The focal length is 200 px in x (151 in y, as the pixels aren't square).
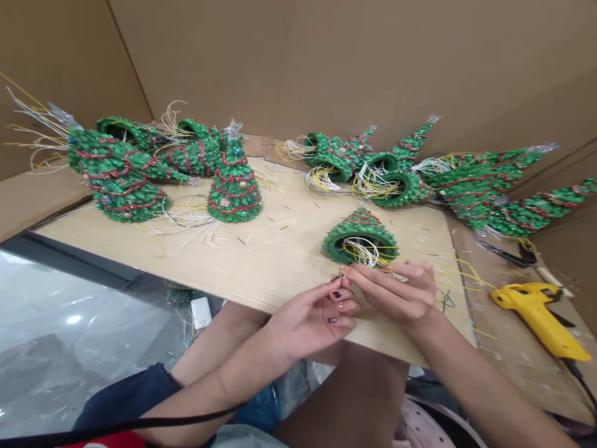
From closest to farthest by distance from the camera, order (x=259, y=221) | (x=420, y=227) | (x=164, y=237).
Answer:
(x=164, y=237) → (x=259, y=221) → (x=420, y=227)

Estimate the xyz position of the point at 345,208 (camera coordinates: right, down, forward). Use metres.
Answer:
(0.097, -0.044, 0.440)

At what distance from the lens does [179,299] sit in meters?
0.78

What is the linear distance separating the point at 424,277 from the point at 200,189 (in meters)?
0.40

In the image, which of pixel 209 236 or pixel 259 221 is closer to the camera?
pixel 209 236

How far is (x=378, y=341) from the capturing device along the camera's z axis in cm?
25.7

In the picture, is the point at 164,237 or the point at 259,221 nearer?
the point at 164,237

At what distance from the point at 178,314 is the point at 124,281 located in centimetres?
32.1

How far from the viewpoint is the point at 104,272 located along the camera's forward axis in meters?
0.75

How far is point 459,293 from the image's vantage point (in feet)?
1.13

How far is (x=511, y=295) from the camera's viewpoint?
1.053ft

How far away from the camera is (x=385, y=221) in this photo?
0.44m

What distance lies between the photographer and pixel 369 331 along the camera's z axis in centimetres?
26.6

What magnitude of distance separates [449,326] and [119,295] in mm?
1214

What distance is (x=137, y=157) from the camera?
1.065 ft

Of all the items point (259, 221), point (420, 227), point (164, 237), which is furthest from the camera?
point (420, 227)

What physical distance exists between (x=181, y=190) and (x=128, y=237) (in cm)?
15.5

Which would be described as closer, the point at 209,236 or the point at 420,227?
the point at 209,236

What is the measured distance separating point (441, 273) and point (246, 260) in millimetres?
329

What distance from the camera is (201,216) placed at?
0.34 m

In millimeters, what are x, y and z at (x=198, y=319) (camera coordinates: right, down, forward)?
(-426, 536, 793)

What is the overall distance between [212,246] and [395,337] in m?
0.29

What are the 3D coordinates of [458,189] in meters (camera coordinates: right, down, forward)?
(0.320, -0.092, 0.439)
